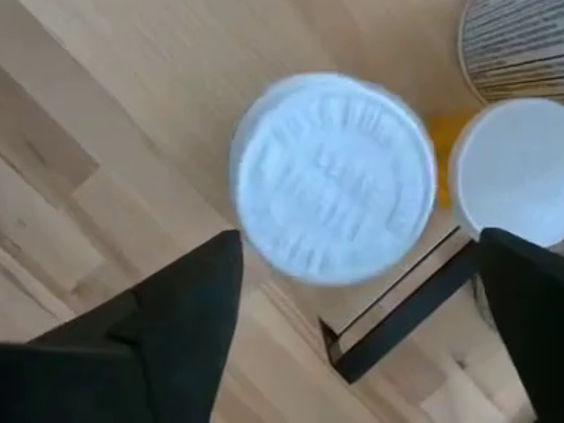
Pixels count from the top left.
Would a gripper entering from the left border of the photo reach the white cap at [523, 183] sooner than one entering from the right border?
no
If the image were flipped left-to-right, on which side of the white cap at [523, 183] would the white-capped bottle at [334, 197] be, right or left?
right
